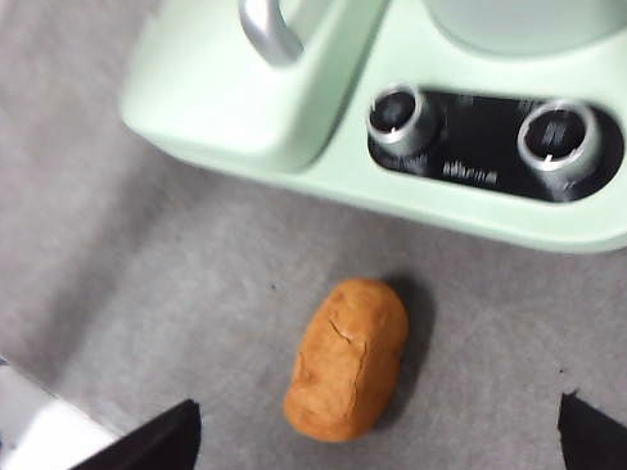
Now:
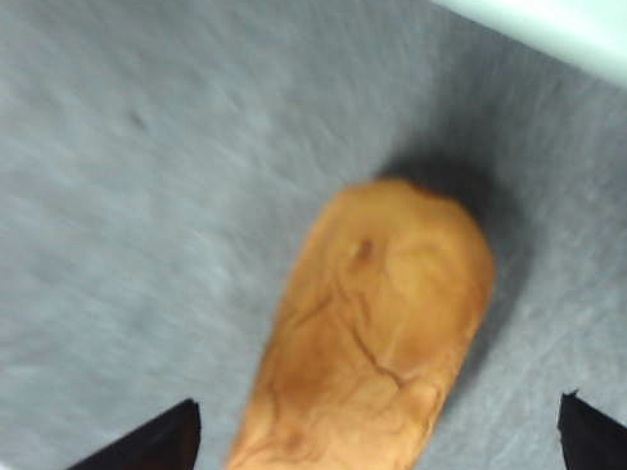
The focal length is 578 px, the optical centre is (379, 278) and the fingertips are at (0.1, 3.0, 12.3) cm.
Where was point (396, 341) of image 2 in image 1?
[347, 324]
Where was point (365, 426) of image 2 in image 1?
[336, 363]
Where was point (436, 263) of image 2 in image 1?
[367, 297]
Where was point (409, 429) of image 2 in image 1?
[353, 361]
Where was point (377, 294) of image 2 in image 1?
[341, 309]
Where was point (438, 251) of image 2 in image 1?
[369, 293]
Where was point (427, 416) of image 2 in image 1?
[361, 356]
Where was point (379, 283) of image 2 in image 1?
[343, 305]
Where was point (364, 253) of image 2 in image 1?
[339, 297]
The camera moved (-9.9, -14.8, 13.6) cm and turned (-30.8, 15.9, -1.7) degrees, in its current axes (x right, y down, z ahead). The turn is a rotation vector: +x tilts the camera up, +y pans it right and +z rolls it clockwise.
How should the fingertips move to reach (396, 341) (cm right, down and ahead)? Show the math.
Same point in image 1: (347, 324)
Lens distortion: small
Without the rotation = (347, 324) rotated by (30.8, -15.9, 1.7) degrees = (165, -21)
Parallax in y = -21 - 341 = -362 px
Pixels from centre = -21 - 278 = -299 px
Depth = (focal length × move down - pixels from centre × move ahead) / parallax = (578 × (-14.8) - (-299) × 13.6) / (-362) = (-8554.4 - (-4066.4)) / (-362) = -4488 / (-362) = 12.4 cm
Right of the camera = (x - centre x) × depth / focal length = (396 - 379) × 12.4 / 578 = 0.4 cm
Down from the camera = (y - centre y) × depth / focal length = (341 - 278) × 12.4 / 578 = 1.4 cm
From the fingertips = (right, down, depth) - fingertips = (0.4, 1.4, 12.4) - (0.1, 3.0, 12.3) = (0.3, -1.6, 0.1) cm
Between the fingers? maybe
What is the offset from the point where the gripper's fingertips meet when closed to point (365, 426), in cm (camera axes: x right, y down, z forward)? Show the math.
Same point in image 1: (336, 363)
Lens distortion: small
Without the rotation = (336, 363) rotated by (30.8, -15.9, 1.7) degrees = (155, 28)
Parallax in y = 28 - 426 = -398 px
Pixels from centre = 28 - 278 = -250 px
Depth = (focal length × move down - pixels from centre × move ahead) / parallax = (578 × (-14.8) - (-250) × 13.6) / (-398) = (-8554.4 - (-3400)) / (-398) = -5154.4 / (-398) = 13.0 cm
Right of the camera = (x - centre x) × depth / focal length = (365 - 379) × 13.0 / 578 = -0.3 cm
Down from the camera = (y - centre y) × depth / focal length = (426 - 278) × 13.0 / 578 = 3.3 cm
From the fingertips = (right, down, depth) - fingertips = (-0.3, 3.3, 13.0) - (0.1, 3.0, 12.3) = (-0.4, 0.3, 0.7) cm
Between the fingers? yes
